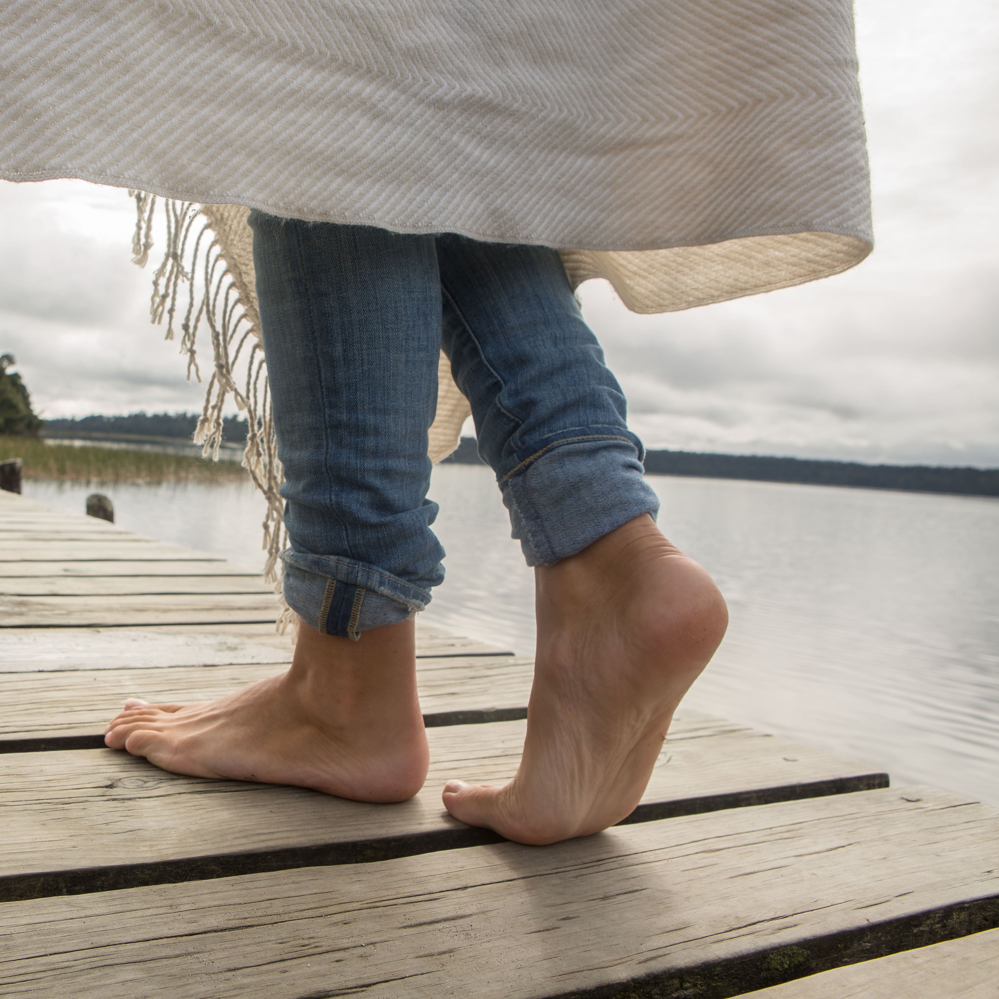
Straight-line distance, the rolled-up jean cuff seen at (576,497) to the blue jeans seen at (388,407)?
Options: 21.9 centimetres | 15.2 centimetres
15.2 centimetres
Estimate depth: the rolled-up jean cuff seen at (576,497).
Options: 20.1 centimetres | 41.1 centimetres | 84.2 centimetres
84.2 centimetres
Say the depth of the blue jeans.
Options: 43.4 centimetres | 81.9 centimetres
81.9 centimetres
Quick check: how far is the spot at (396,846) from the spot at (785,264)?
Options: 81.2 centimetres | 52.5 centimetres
52.5 centimetres
